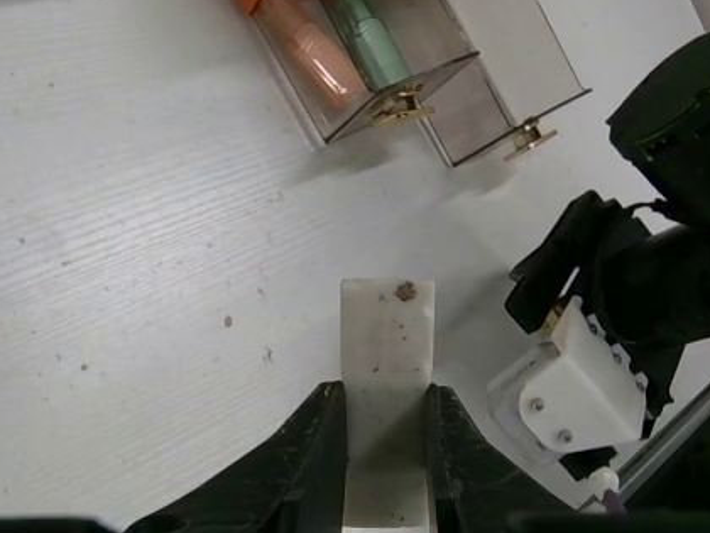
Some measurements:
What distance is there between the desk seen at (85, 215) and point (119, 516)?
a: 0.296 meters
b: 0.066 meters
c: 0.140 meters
c
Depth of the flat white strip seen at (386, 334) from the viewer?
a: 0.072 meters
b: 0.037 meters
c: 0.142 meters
c
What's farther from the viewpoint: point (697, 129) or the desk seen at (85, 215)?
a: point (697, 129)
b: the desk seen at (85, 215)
b
